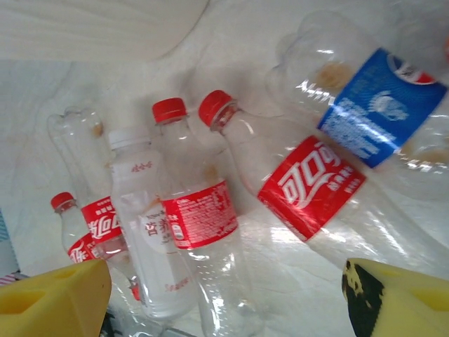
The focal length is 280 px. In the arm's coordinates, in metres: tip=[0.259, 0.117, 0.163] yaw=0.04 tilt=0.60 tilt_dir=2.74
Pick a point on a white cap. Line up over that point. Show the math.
White cap: at (131, 135)
Spot straight below the gripper: (303, 198)
Error right in the image ≈ -0.179 m
Error up in the image ≈ 0.030 m
Image right, in the arm's axes = (cos(yaw), sin(yaw)) = (cos(0.04), sin(0.04)) = (0.999, 0.040)
Image up, in the arm's axes = (-sin(yaw), cos(yaw)) = (-0.040, 0.999)
Move = error right × image right + error up × image up = -0.179 × (0.999, 0.040) + 0.030 × (-0.040, 0.999) = (-0.180, 0.023) m
New position = tip + move = (0.259, 0.117) + (-0.180, 0.023) = (0.079, 0.140) m
Length of the move = √((-0.180)² + 0.023²) = 0.181 m
Lined up before moving (within 0.02 m)? 0.181 ≥ 0.02, so no
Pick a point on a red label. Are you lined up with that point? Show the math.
Red label: at (312, 184)
Spot straight below the gripper: (303, 198)
Error right in the image ≈ 0.004 m
Error up in the image ≈ 0.009 m
Image right, in the arm's axes = (cos(yaw), sin(yaw)) = (cos(0.04), sin(0.04)) = (0.999, 0.040)
Image up, in the arm's axes = (-sin(yaw), cos(yaw)) = (-0.040, 0.999)
Move = error right × image right + error up × image up = 0.004 × (0.999, 0.040) + 0.009 × (-0.040, 0.999) = (0.004, 0.009) m
New position = tip + move = (0.259, 0.117) + (0.004, 0.009) = (0.263, 0.126) m
Length of the move = √(0.004² + 0.009²) = 0.010 m
Lined up (within 0.02 m)? 0.010 < 0.02, so yes
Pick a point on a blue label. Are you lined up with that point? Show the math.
Blue label: at (390, 97)
Spot straight below the gripper: (303, 198)
Error right in the image ≈ 0.040 m
Error up in the image ≈ 0.059 m
Image right, in the arm's axes = (cos(yaw), sin(yaw)) = (cos(0.04), sin(0.04)) = (0.999, 0.040)
Image up, in the arm's axes = (-sin(yaw), cos(yaw)) = (-0.040, 0.999)
Move = error right × image right + error up × image up = 0.040 × (0.999, 0.040) + 0.059 × (-0.040, 0.999) = (0.038, 0.061) m
New position = tip + move = (0.259, 0.117) + (0.038, 0.061) = (0.297, 0.178) m
Length of the move = √(0.038² + 0.061²) = 0.072 m
Lined up (within 0.02 m)? 0.072 ≥ 0.02, so no
